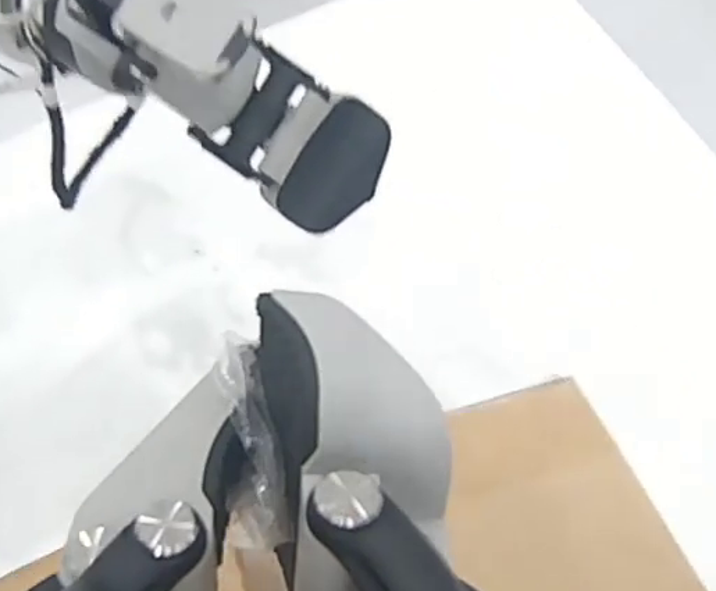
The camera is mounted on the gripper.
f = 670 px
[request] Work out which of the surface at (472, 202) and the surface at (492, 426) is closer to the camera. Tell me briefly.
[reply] The closer one is the surface at (492, 426).
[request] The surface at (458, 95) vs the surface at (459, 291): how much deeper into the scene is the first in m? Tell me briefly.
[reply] 0.08 meters behind.
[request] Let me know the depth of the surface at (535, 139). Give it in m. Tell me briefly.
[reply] That's 0.50 meters.
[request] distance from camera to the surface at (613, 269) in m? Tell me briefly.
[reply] Approximately 0.44 meters.
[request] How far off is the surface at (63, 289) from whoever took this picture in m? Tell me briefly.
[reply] The surface at (63, 289) sits about 0.49 meters away.
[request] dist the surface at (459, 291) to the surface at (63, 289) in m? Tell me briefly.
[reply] Close to 0.29 meters.
